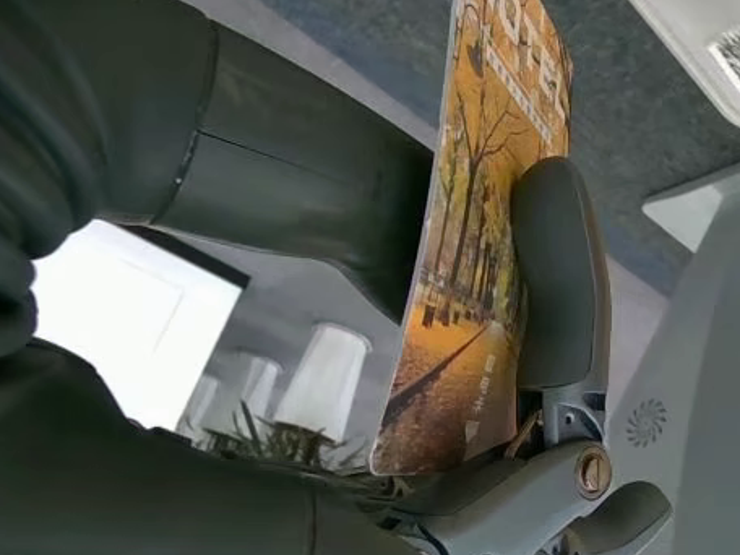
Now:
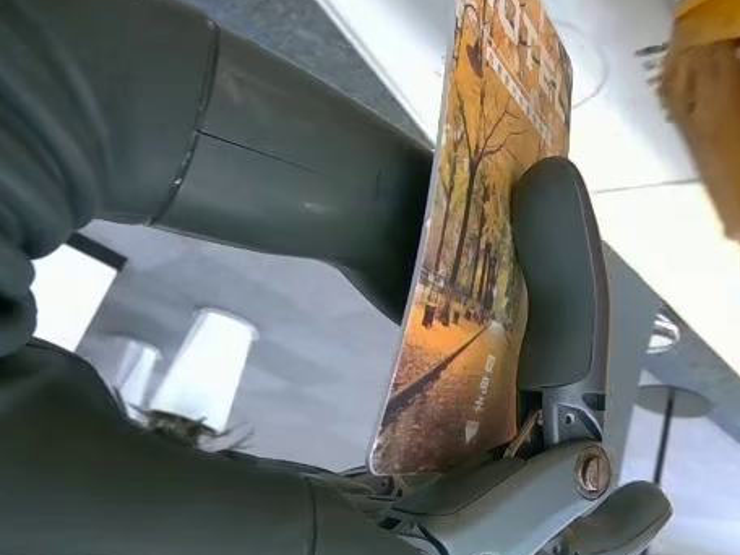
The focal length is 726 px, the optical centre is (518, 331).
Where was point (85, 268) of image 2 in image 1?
[213, 288]
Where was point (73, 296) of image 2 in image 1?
[203, 314]
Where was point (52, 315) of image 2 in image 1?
[185, 333]
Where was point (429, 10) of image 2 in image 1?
out of view
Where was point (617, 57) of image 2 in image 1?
out of view
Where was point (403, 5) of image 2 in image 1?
out of view
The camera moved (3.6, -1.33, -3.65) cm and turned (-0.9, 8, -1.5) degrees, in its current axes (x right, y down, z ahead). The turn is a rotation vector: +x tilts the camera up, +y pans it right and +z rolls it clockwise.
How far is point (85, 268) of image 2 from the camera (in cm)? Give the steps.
In image 1: (213, 288)
Lens distortion: small
Corrected for the turn = (213, 288) rotated by (0.9, -8, 1.5) degrees = (86, 263)
Parallax in y = 263 - 268 = -5 px, too small to triangulate
Depth by eye ~ 241.6 cm
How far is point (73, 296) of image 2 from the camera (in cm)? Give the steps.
In image 1: (203, 314)
Lens distortion: small
Corrected for the turn = (203, 314) rotated by (0.9, -8, 1.5) degrees = (74, 291)
Parallax in y = 291 - 296 = -5 px, too small to triangulate
Depth by eye ~ 238.8 cm
